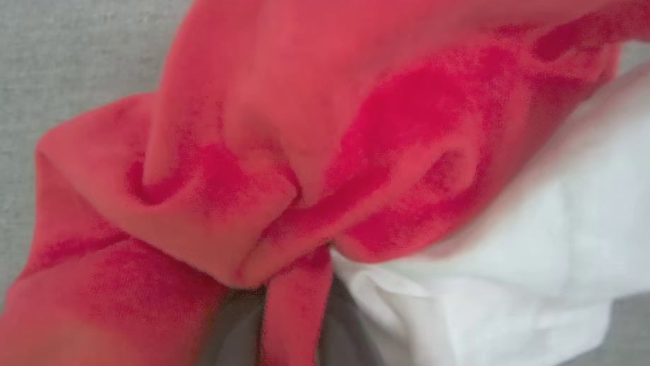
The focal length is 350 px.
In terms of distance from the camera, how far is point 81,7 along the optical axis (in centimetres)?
11.9

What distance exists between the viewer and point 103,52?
0.12 meters

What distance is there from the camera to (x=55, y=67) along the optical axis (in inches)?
4.41

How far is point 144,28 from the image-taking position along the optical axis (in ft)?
0.39

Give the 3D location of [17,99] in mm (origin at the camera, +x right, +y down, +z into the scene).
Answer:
(-106, -29, 108)

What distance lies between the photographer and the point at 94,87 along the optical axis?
111 millimetres

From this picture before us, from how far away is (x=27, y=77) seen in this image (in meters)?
0.11

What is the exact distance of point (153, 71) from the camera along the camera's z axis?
113 mm

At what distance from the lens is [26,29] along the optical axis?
11.4 centimetres

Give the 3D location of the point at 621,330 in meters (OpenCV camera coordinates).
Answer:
(0.092, 0.046, 0.110)

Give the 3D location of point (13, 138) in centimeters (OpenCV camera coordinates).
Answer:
(-10.4, -1.5, 10.4)

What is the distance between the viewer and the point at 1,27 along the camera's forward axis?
0.11m
